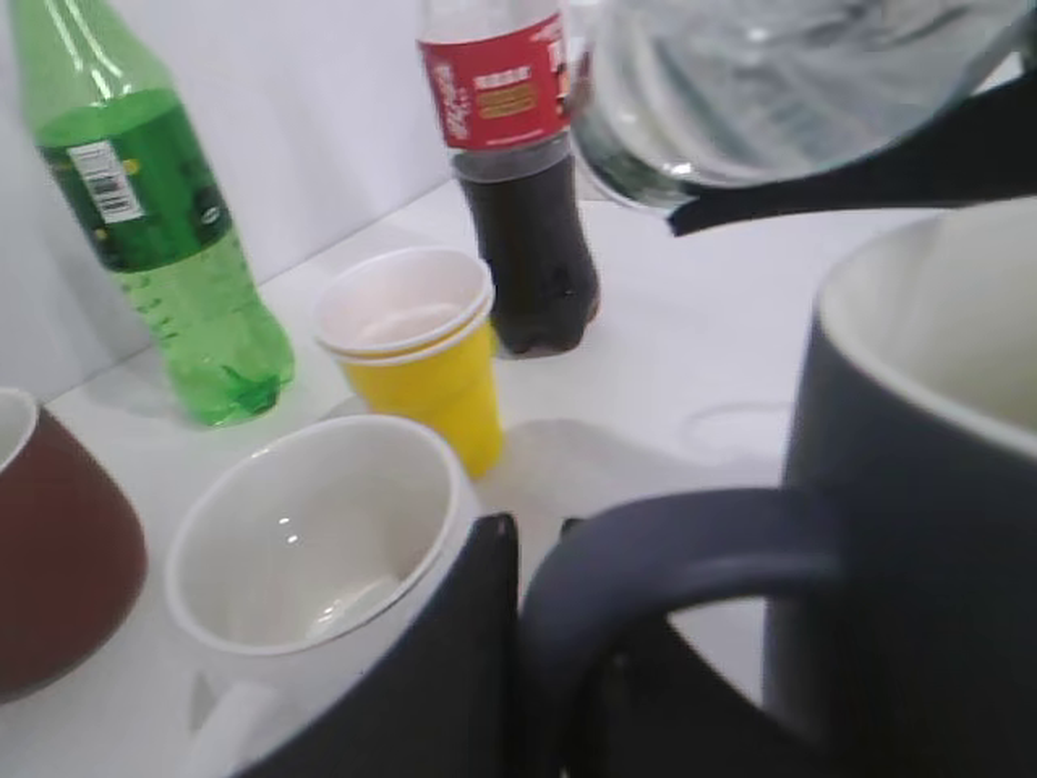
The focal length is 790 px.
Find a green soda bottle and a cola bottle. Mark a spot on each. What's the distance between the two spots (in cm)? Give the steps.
Green soda bottle: at (154, 213), depth ≈ 34.3 cm
Cola bottle: at (519, 180), depth ≈ 36.0 cm
Offset across the image ≈ 15.7 cm
Depth offset = 36.0 - 34.3 = 1.7 cm
Total distance = √(offset across the image² + depth offset²) = √(15.7² + 1.7²) = 15.8 cm
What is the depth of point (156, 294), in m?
0.365
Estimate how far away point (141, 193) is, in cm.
33.7
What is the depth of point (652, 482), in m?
0.325
